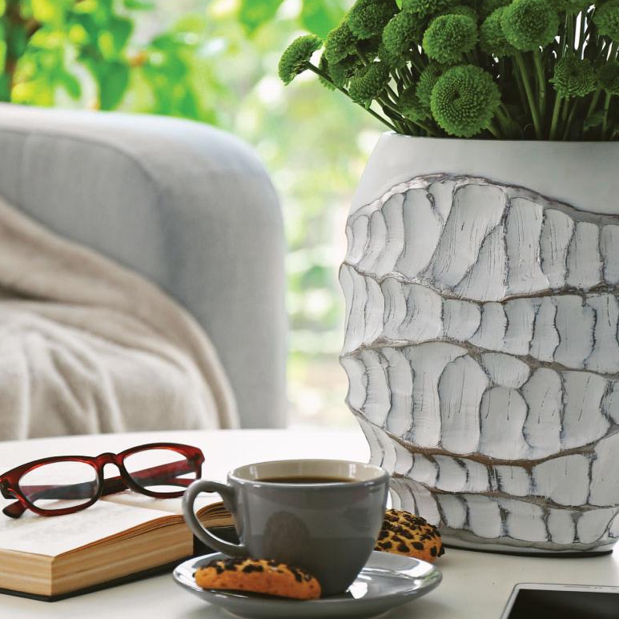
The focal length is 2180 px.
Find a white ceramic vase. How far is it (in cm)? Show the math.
Location: (516, 334)
Endpoints: (488, 140), (540, 552)
Size in pixels = sqrt((540 - 488)^2 + (552 - 140)^2) = 415 px
True size: about 26.1 cm
Depth = focal length * true size / size in pixels = 2180 * 26.1 / 415 = 137.1 cm
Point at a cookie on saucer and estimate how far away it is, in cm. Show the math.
Location: (257, 578)
Endpoints: (196, 572), (317, 585)
Size in pixels = sqrt((317 - 196)^2 + (585 - 572)^2) = 122 px
True size: about 6.8 cm
Depth = focal length * true size / size in pixels = 2180 * 6.8 / 122 = 121.5 cm
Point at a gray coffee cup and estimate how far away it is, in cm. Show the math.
Location: (302, 515)
Endpoints: (186, 505), (382, 523)
Size in pixels = sqrt((382 - 186)^2 + (523 - 505)^2) = 197 px
True size: about 11.0 cm
Depth = focal length * true size / size in pixels = 2180 * 11.0 / 197 = 121.7 cm
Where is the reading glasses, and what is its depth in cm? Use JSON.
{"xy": [93, 481], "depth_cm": 138.0}
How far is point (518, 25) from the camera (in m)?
1.301
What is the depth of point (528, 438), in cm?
136.1
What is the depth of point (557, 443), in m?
1.360
